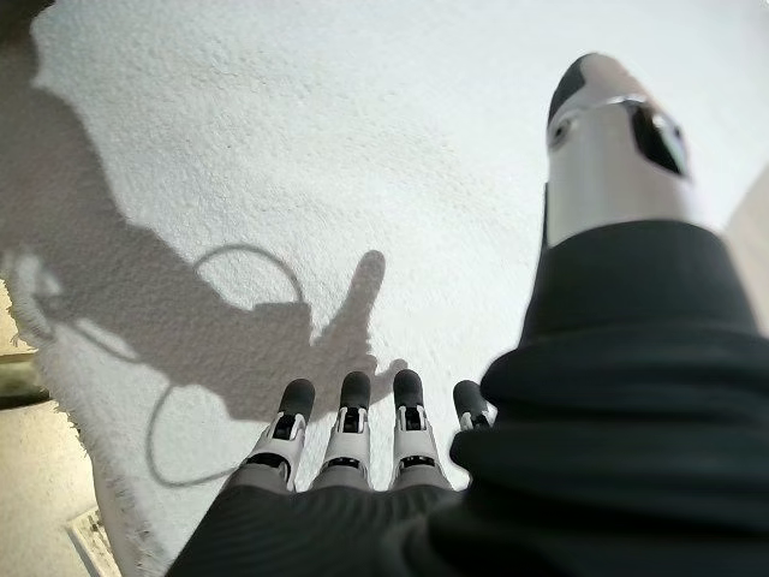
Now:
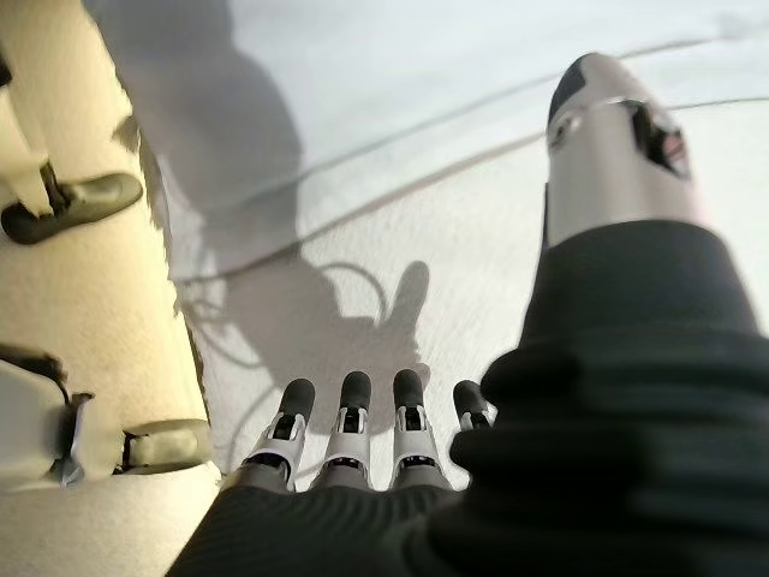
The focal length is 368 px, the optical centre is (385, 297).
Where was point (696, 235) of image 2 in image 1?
on the gripper
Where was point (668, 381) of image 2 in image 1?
on the gripper
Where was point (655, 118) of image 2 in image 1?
on the gripper
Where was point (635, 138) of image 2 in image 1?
on the gripper
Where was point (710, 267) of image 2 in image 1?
on the gripper
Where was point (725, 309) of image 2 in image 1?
on the gripper
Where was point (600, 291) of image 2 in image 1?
on the gripper
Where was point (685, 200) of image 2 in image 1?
on the gripper
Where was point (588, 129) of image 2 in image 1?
on the gripper
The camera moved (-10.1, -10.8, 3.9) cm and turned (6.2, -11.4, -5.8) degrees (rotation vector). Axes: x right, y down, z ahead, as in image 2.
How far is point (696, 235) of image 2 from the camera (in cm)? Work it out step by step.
In image 1: it moves with the camera, so can't triangulate
Depth ≈ 5.4 cm
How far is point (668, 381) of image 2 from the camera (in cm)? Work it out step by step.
In image 1: it moves with the camera, so can't triangulate
Depth ≈ 4.7 cm
